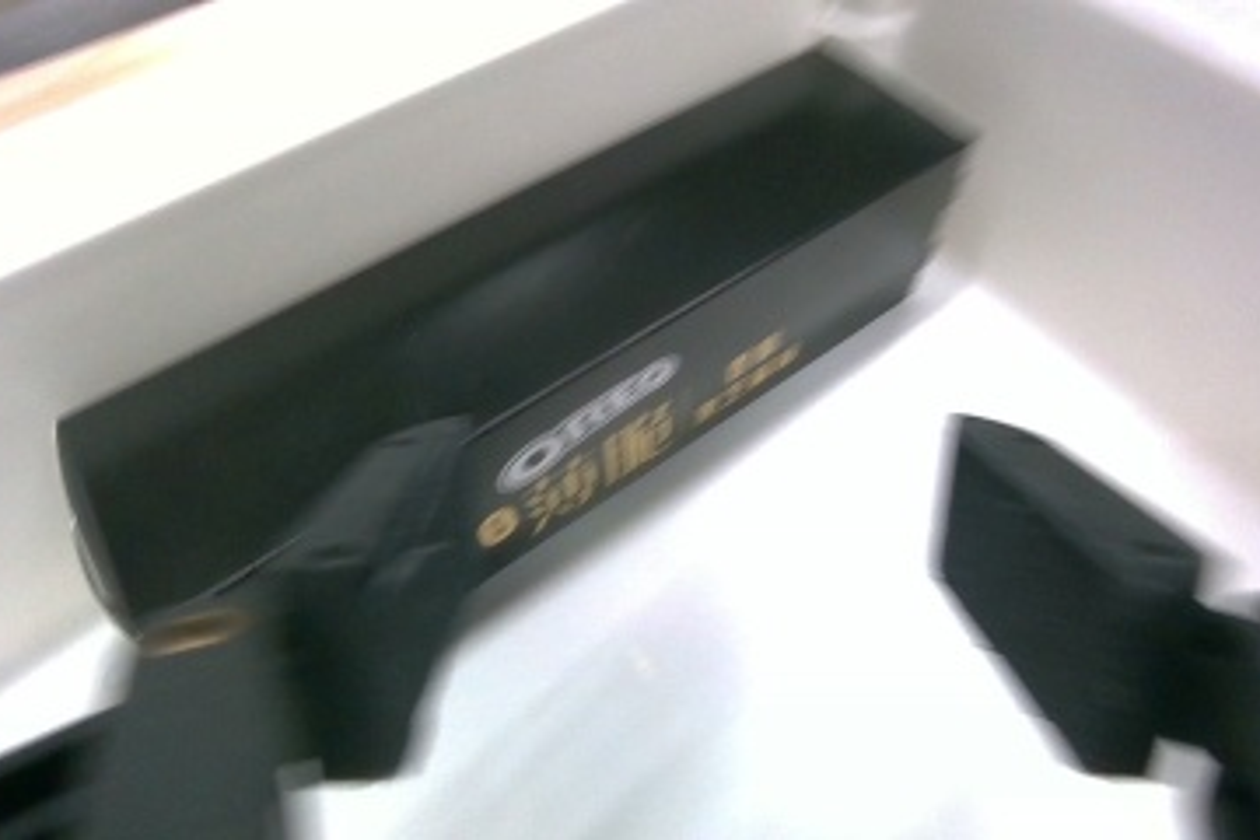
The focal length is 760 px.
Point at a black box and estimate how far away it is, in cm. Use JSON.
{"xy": [614, 306], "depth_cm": 14.5}
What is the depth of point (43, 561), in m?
0.15
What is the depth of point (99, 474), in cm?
12.9
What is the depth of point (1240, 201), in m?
0.15
